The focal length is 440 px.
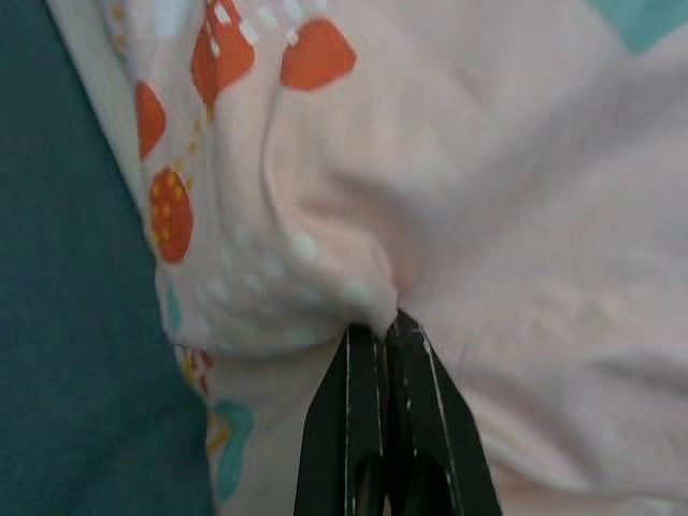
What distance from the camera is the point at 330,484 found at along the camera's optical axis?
62 mm

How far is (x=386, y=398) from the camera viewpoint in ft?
0.262

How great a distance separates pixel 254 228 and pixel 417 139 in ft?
0.131

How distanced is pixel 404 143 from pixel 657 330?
7.0 cm

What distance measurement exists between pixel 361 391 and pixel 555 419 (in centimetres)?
4.9

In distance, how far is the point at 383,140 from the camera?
0.094 meters

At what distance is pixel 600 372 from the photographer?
0.096 metres

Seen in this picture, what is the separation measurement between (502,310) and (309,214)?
0.049 metres

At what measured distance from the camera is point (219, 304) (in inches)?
4.29

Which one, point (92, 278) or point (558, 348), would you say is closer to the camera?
point (558, 348)

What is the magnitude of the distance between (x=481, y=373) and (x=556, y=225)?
3.8cm

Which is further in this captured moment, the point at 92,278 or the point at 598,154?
the point at 92,278

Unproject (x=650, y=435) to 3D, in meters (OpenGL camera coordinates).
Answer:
(0.067, -0.040, -0.097)

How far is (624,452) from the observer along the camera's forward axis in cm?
9.5

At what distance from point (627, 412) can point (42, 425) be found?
19.9 cm

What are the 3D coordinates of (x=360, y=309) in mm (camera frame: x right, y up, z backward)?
(3, -10, -86)

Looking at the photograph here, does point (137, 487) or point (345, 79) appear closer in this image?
point (345, 79)

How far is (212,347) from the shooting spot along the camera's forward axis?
119 millimetres

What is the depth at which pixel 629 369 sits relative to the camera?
0.315 ft

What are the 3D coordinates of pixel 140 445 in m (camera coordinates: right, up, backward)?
(-0.093, -0.085, -0.196)

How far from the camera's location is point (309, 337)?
0.097 meters
